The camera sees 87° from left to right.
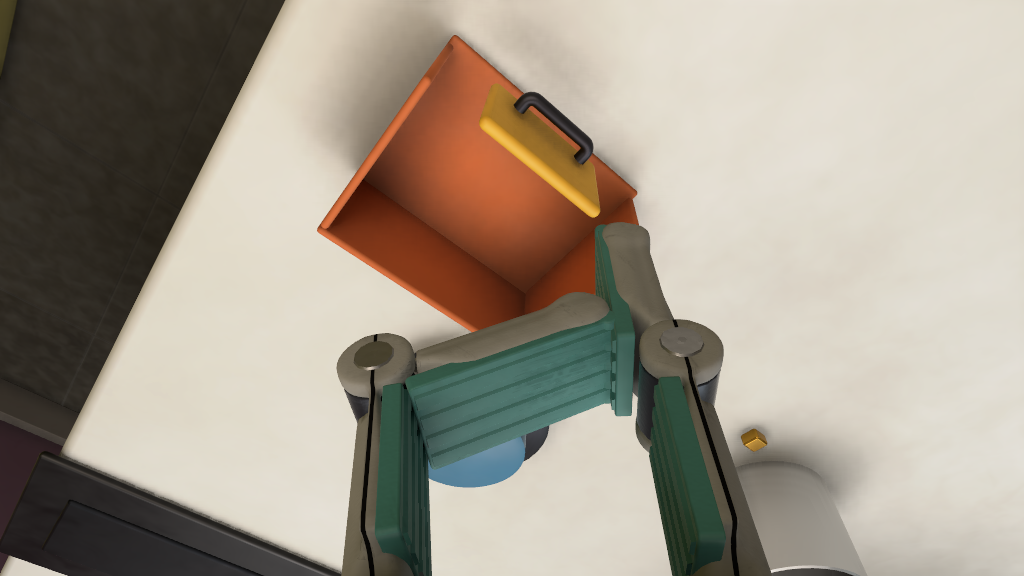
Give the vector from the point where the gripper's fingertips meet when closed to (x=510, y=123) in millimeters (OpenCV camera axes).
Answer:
(-12, -70, 86)

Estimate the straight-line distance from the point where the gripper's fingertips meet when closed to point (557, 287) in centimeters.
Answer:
17.9

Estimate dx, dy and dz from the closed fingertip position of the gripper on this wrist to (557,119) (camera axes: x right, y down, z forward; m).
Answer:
(0.008, -0.076, 0.101)

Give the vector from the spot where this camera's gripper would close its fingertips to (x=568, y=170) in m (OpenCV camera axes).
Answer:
(0.013, -0.053, 0.097)

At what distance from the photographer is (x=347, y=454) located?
0.473m

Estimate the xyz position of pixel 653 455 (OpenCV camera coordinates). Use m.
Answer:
(0.027, 0.032, 0.103)

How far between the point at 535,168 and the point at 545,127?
4.2 cm

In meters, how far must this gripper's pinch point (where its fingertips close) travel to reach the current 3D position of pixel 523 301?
0.207

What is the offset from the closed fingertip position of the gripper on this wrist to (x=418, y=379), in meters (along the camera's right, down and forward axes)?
(-0.029, 0.014, -0.036)

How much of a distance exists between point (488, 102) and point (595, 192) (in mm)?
60

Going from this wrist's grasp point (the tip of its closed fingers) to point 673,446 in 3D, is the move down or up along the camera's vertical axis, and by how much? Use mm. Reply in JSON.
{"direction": "down", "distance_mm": 22}

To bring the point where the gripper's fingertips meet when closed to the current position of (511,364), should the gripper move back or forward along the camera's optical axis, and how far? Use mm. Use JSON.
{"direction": "back", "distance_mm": 32}

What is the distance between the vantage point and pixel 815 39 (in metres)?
0.257

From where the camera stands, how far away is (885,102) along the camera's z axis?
0.272 metres

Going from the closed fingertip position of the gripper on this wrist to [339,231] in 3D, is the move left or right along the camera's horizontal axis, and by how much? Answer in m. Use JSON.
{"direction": "left", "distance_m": 0.097}

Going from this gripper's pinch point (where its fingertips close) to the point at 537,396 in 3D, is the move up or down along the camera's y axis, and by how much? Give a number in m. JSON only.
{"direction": "down", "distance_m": 0.020}

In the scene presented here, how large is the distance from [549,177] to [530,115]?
44 mm

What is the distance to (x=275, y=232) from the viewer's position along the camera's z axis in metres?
0.342

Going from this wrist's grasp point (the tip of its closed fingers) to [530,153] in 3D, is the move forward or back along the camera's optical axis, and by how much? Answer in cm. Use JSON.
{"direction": "forward", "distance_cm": 8.1}

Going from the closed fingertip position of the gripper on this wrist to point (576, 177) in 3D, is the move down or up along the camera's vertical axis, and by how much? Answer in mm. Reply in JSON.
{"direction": "up", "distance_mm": 50}
